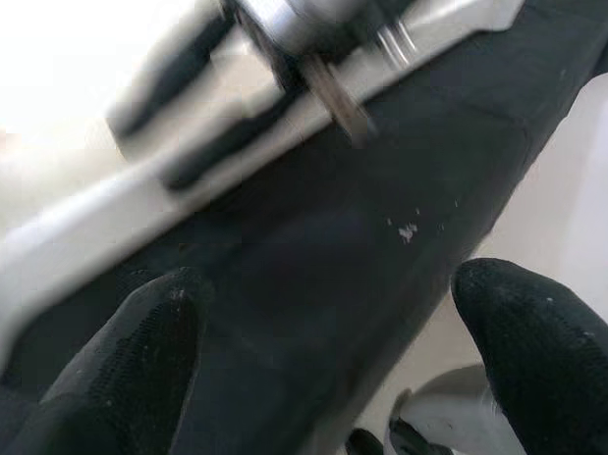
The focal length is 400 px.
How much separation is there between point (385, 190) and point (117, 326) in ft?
0.64

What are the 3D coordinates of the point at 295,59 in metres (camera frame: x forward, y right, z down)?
(0.168, -0.004, -0.071)

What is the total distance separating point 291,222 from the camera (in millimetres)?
218

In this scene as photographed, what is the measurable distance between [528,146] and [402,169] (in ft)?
0.38

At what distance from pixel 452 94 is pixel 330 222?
183mm

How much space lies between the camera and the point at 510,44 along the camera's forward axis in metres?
0.39

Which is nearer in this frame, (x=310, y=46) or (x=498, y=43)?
(x=310, y=46)

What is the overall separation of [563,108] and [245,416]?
0.36 m

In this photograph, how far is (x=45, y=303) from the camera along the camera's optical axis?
0.18m

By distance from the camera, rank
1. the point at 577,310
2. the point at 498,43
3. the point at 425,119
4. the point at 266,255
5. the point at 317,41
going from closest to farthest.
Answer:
the point at 577,310 < the point at 317,41 < the point at 266,255 < the point at 425,119 < the point at 498,43

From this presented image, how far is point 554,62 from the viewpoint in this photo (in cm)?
37.7

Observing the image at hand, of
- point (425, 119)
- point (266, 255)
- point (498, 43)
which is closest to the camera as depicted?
point (266, 255)

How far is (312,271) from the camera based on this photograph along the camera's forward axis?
7.91 inches

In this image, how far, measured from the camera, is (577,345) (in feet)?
0.21

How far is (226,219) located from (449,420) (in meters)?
0.29

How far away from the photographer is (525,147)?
0.30 meters

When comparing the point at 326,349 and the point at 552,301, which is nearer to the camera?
the point at 552,301

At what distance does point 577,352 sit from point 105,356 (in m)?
0.08

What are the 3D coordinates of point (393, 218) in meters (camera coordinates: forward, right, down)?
(0.229, 0.051, -0.005)

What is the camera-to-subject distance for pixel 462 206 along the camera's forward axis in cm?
24.3

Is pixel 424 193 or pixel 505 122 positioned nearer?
pixel 424 193

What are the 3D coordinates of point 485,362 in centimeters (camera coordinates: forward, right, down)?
(8.6, 3.9, 2.9)

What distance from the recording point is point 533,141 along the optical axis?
0.30 metres
